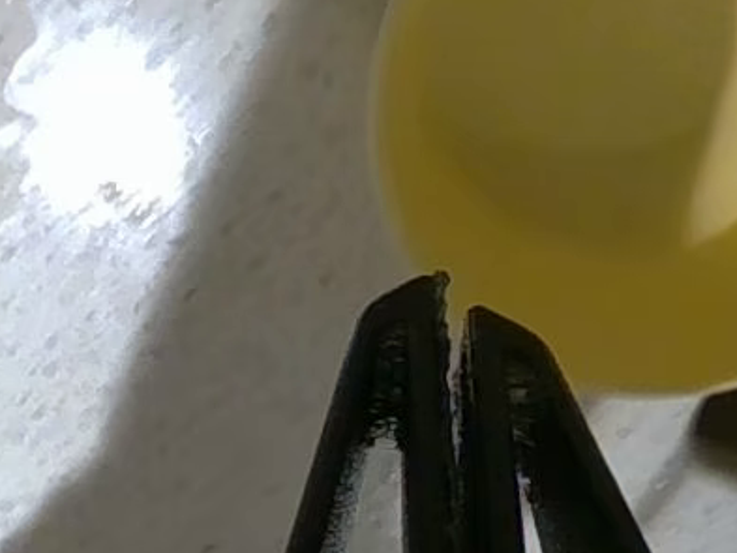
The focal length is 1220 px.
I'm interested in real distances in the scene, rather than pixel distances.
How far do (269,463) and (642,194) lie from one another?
11.4 cm

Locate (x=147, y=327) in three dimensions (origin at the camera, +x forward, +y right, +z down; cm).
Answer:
(29.2, -5.3, 1.3)

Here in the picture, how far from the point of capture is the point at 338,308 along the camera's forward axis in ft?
0.966

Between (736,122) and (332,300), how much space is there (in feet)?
0.327

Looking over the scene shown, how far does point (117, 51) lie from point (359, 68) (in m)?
0.052

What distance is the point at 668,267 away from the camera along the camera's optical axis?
281 millimetres

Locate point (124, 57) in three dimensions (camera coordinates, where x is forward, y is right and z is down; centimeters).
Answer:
(26.3, -5.2, -4.6)

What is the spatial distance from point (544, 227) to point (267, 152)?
65mm

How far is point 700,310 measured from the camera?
27.2 cm

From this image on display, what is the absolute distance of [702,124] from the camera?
277mm

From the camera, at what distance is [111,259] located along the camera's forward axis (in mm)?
283

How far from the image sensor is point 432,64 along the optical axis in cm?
26.3

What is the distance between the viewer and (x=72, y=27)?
259 mm

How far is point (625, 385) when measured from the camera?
0.849 ft

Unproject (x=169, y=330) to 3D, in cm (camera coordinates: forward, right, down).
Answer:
(29.3, -4.8, 1.4)

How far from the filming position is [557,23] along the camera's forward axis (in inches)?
10.39
